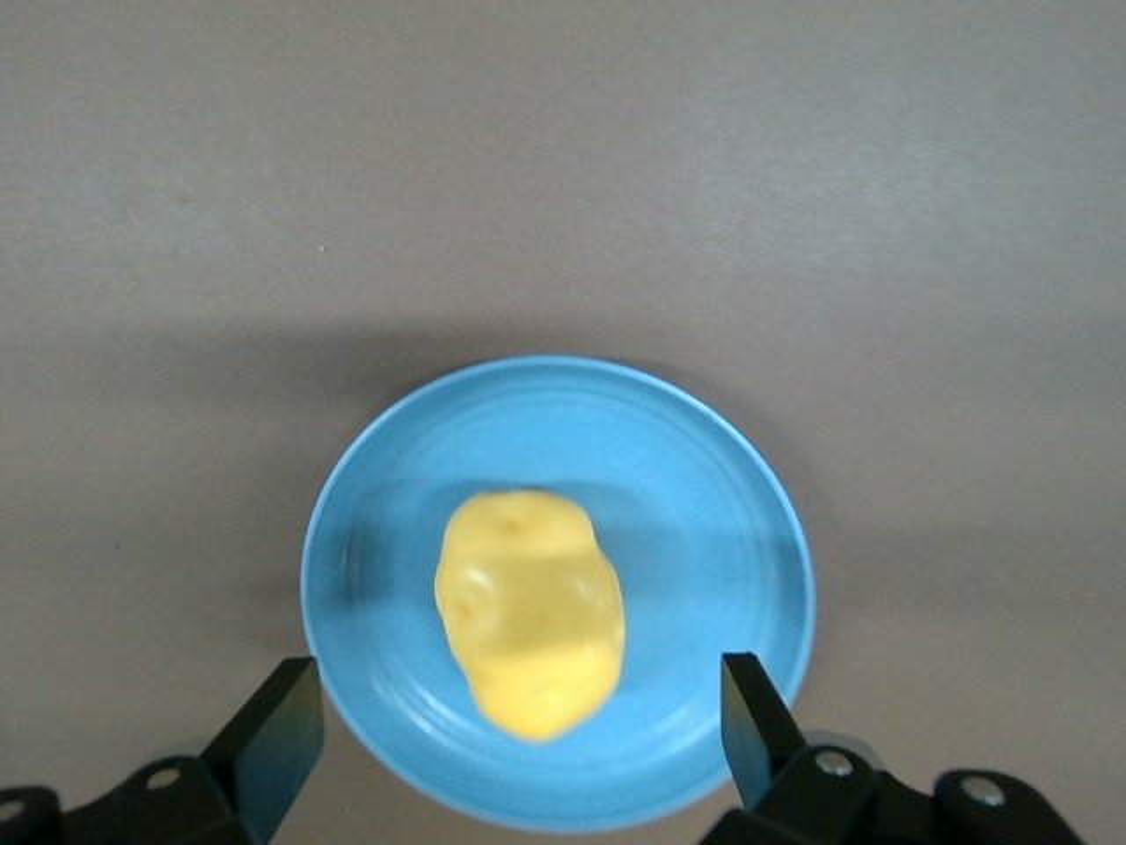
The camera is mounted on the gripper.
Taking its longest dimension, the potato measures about 87 millimeters.
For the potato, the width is 61 millimeters.
